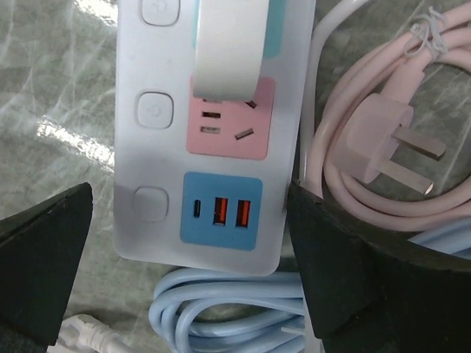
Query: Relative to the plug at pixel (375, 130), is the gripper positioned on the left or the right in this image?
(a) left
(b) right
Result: (a)
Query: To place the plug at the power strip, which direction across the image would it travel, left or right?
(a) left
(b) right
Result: (a)
